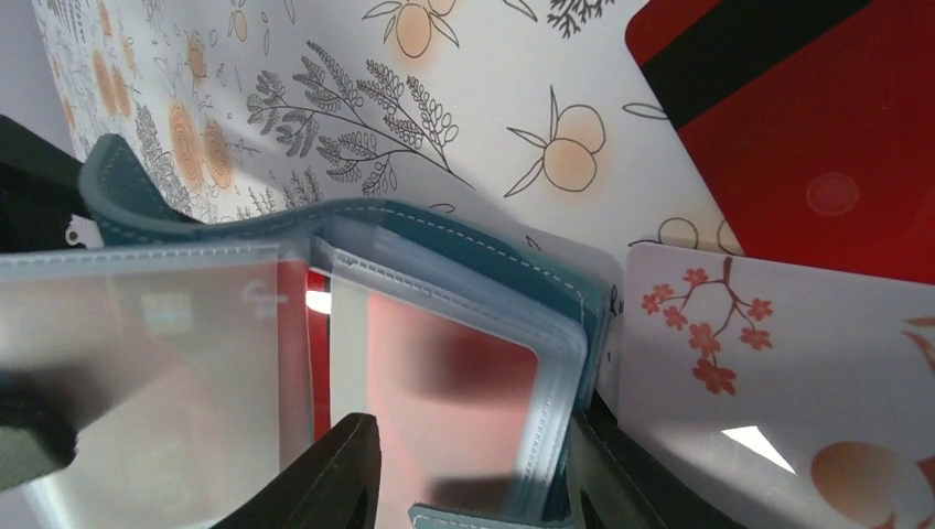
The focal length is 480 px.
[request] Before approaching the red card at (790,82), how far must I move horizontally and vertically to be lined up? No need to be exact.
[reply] Right: 38 millimetres; up: 68 millimetres
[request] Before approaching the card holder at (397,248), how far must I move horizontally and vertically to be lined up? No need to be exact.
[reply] Left: 18 millimetres; up: 32 millimetres
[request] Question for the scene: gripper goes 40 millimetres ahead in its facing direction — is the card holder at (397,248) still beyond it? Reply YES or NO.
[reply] NO
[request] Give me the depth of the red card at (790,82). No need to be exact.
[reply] 58 millimetres
